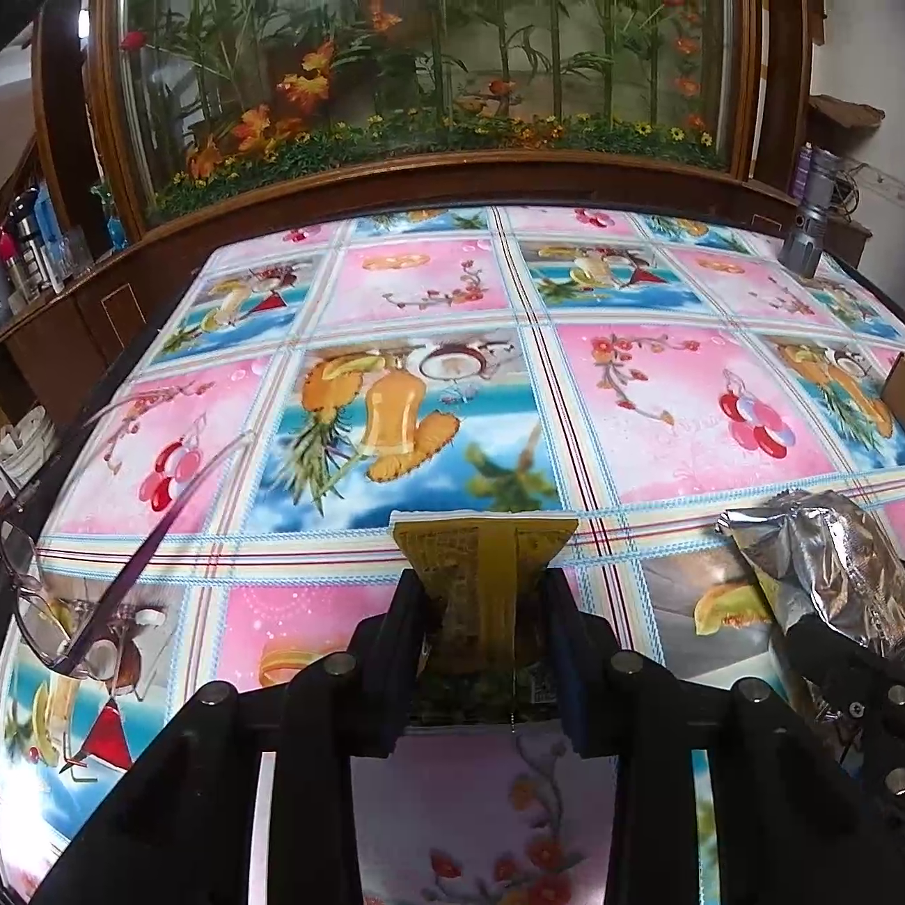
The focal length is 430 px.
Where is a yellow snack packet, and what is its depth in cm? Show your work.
Position in the image: (482, 544)
Edges: (484, 513), (484, 673)
Span in pixels = 673 − 513 = 160 px
True span ≈ 4.2 cm
Depth = focal length × true span ÷ span in pixels = 430 × 4.2 ÷ 160 = 11.3 cm
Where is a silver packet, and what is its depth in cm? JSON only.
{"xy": [833, 557], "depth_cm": 10.2}
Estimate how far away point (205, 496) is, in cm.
16.4
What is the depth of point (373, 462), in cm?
17.3
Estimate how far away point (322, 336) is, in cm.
24.2
